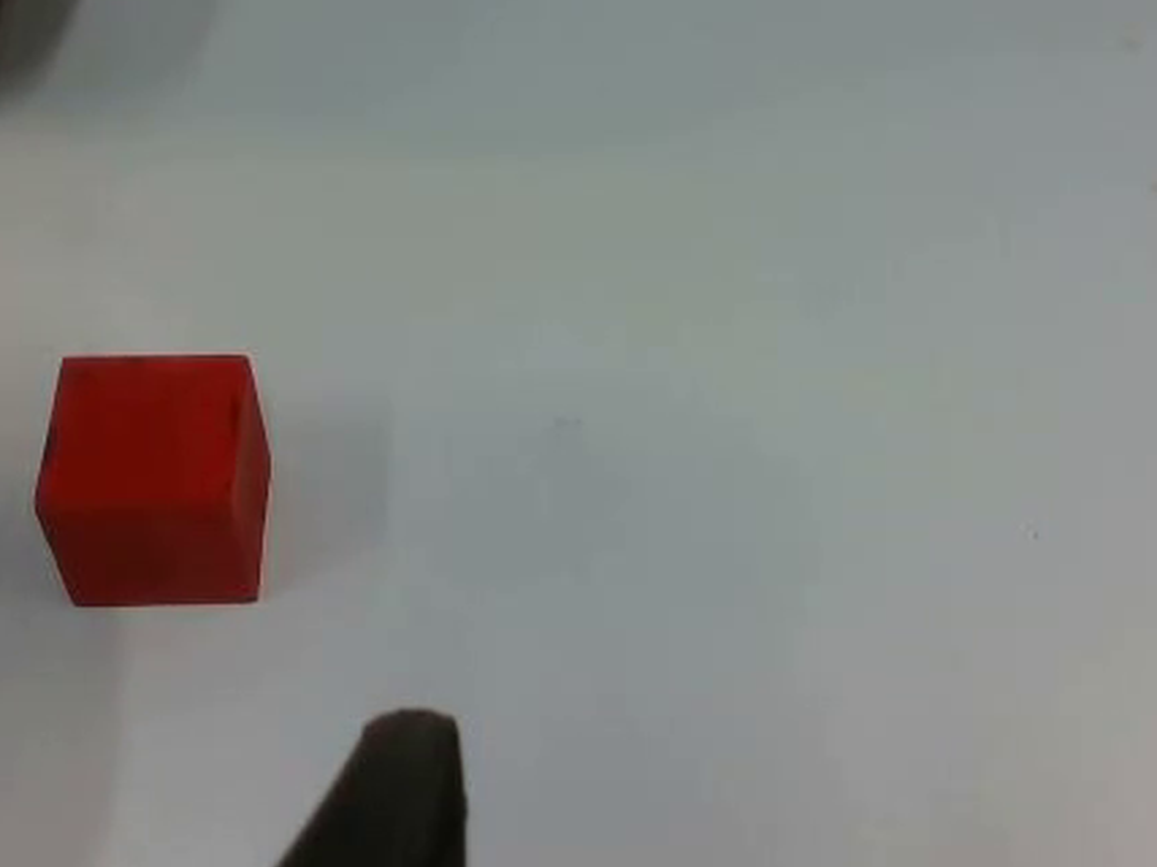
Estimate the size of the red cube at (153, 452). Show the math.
Real size ≈ 6.5 cm
Opposite edges: (153, 358), (153, 602)
Size in pixels = 602 − 358 = 244 px
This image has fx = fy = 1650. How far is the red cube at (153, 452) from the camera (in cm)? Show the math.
Distance = focal length × real size ÷ size in pixels = 1650 × 6.5 ÷ 244 = 44.0 cm
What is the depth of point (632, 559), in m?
0.449
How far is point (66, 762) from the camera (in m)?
0.413
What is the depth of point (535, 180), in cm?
54.7
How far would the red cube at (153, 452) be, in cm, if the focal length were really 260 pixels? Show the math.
Distance = focal length × real size ÷ size in pixels = 260 × 6.5 ÷ 244 = 6.9 cm
